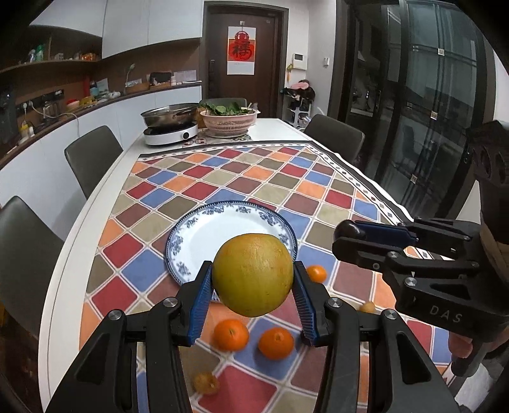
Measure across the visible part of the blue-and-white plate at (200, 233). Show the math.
Real span ≈ 21.7 cm
Edge pixels: (165, 250), (288, 223)
Span in pixels = sqrt((288 - 165)^2 + (250 - 223)^2) = 126 px
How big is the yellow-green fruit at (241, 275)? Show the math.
Real span ≈ 4.4 cm
Edge pixels: (212, 275), (293, 275)
Span in pixels = 293 - 212 = 81 px
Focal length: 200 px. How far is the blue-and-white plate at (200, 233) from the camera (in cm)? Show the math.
Distance = focal length * real span / span in pixels = 200 * 21.7 / 126 = 34.4 cm
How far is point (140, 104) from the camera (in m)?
1.408
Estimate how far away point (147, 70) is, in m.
1.384
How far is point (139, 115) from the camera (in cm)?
147.8
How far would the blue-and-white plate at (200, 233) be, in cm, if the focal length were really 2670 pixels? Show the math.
Distance = focal length * real span / span in pixels = 2670 * 21.7 / 126 = 459.8 cm
